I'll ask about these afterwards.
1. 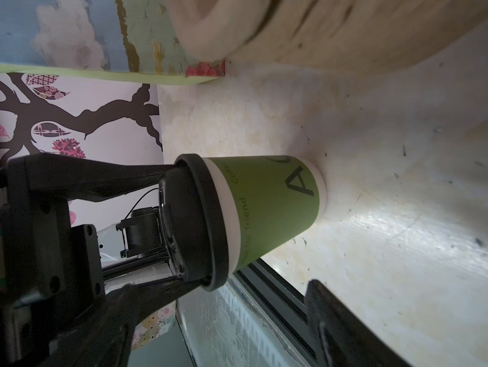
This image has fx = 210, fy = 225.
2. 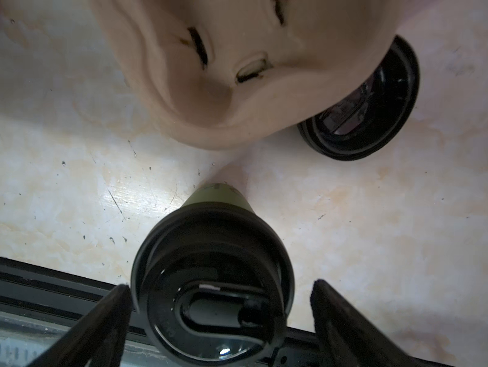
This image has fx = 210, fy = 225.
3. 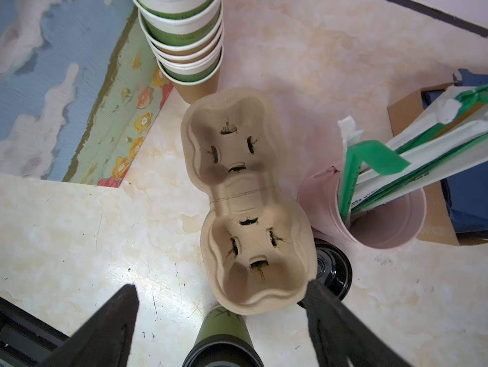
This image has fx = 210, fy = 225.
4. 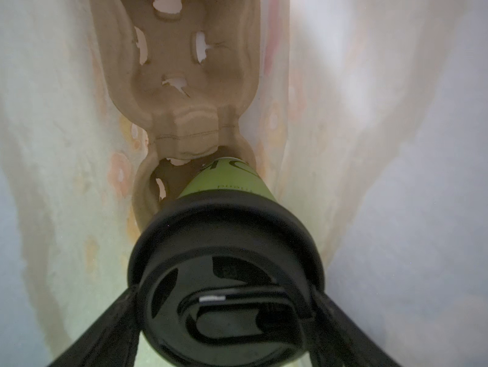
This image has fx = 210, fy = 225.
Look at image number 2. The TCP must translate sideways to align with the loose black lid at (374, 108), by 5.5 in to the right.
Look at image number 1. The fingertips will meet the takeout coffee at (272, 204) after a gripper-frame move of 1.4 in to the right, 0.4 in up and 2.0 in forward.
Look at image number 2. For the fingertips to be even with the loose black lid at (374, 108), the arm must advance 5.0 in.
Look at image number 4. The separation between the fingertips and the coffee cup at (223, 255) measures 1.4 in.
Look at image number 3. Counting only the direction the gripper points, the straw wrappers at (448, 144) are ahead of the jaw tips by 3.8 in.
